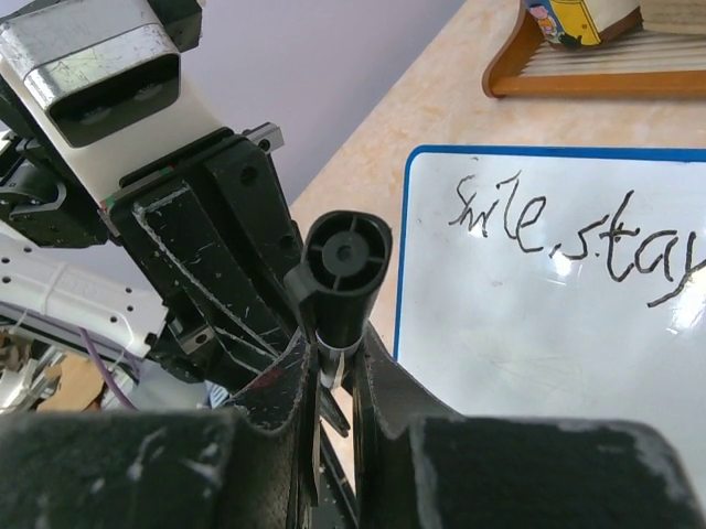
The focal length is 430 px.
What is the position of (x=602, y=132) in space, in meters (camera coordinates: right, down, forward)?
(0.238, -0.129, 0.407)

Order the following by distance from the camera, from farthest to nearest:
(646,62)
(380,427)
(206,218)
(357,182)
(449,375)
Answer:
(357,182) → (646,62) → (449,375) → (206,218) → (380,427)

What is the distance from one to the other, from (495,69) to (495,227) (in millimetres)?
326

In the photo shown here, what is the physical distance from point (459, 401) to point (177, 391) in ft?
1.759

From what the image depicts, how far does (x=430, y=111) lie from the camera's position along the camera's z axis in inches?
24.57

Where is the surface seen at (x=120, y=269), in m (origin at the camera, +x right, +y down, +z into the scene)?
(-0.410, 0.002, 0.759)

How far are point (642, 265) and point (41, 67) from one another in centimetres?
25.1

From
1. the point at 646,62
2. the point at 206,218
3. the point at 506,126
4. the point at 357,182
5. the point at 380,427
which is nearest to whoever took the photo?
the point at 380,427

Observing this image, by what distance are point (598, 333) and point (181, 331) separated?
0.713 ft

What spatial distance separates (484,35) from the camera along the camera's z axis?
632 mm

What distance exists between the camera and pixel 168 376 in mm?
747

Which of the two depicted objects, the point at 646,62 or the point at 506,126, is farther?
the point at 506,126

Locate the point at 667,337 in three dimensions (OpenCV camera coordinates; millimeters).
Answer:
(151, 33, 205)

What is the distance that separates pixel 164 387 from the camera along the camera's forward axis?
738 mm

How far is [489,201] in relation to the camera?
10.89 inches

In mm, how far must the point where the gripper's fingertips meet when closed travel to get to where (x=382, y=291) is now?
354

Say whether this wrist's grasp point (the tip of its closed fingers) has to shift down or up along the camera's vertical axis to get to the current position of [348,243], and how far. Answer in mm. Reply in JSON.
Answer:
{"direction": "up", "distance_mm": 25}

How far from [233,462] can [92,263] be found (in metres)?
0.822

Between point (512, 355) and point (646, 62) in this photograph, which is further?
point (646, 62)

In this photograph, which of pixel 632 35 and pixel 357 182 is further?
pixel 357 182

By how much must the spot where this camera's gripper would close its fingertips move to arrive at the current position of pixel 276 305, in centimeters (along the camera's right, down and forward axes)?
(-2.8, -0.4, 3.3)

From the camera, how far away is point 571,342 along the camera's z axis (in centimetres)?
24.5

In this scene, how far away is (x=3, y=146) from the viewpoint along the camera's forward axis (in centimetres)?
27.4

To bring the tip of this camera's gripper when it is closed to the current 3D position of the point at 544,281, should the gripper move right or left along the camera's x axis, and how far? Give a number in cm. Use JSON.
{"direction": "right", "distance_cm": 11.6}

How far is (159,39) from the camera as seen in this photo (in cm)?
12.6

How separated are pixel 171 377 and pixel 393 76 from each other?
66.4 centimetres

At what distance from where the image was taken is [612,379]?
229mm
